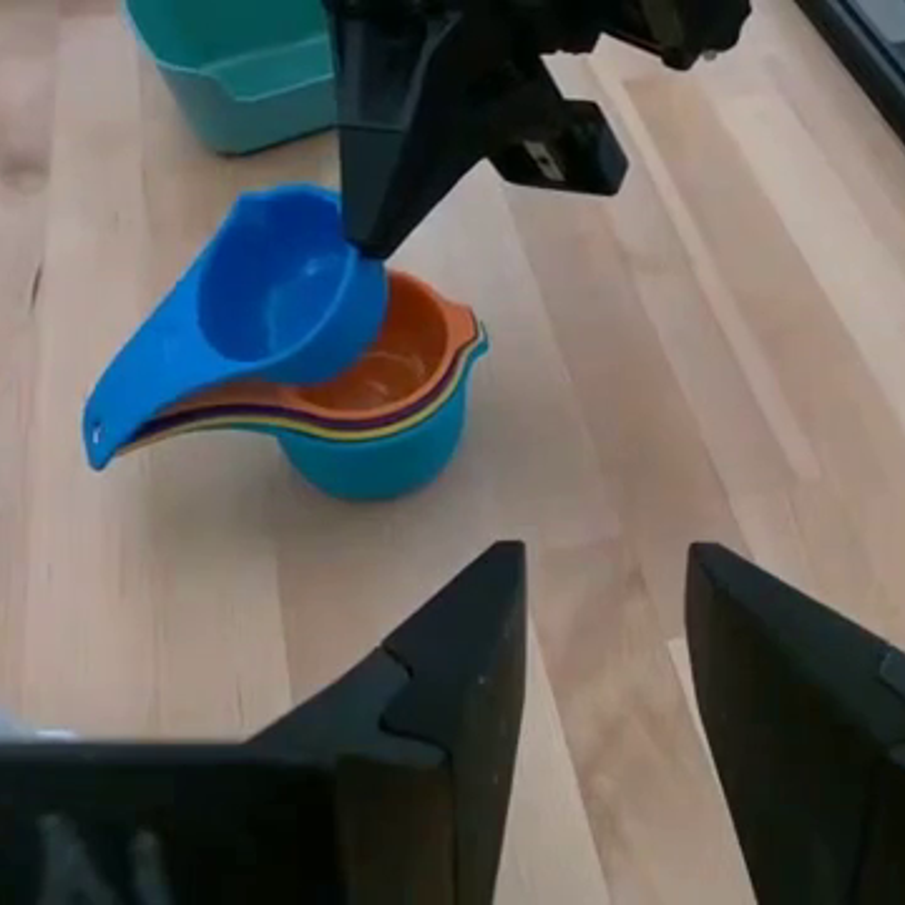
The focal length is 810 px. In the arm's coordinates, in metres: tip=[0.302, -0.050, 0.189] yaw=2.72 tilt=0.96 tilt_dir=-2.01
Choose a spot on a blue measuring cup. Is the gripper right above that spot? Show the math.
Blue measuring cup: pixel (292, 297)
Going straight down, the gripper lands at: (551, 835)
Gap right in the image ≈ -0.094 m
Gap up in the image ≈ 0.164 m
Image right, in the arm's axes = (cos(yaw), sin(yaw)) = (cos(2.72), sin(2.72)) = (-0.912, 0.409)
Image up, in the arm's axes = (-sin(yaw), cos(yaw)) = (-0.409, -0.912)
Move = gap right × image right + gap up × image up = -0.094 × (-0.912, 0.409) + 0.164 × (-0.409, -0.912) = (0.019, -0.188) m
Target = tip + move = (0.302, -0.050) + (0.019, -0.188) = (0.321, -0.238) m
Length of the move = √(0.019² + (-0.188)²) = 0.189 m
Lined up (within 0.02 m)? 0.189 ≥ 0.02, so no
